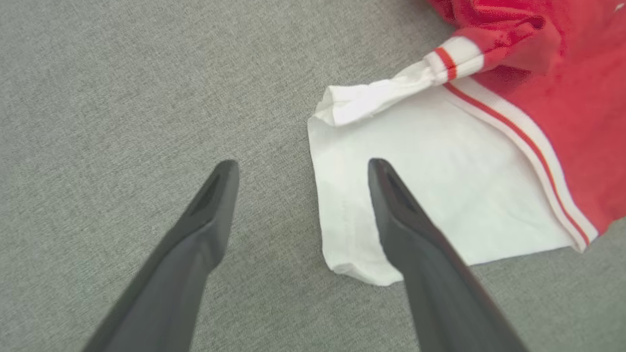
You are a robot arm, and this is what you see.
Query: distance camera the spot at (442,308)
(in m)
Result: 0.066
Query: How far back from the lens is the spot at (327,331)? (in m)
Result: 0.172
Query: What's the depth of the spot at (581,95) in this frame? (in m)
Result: 0.171
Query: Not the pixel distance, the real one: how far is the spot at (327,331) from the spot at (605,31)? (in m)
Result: 0.215
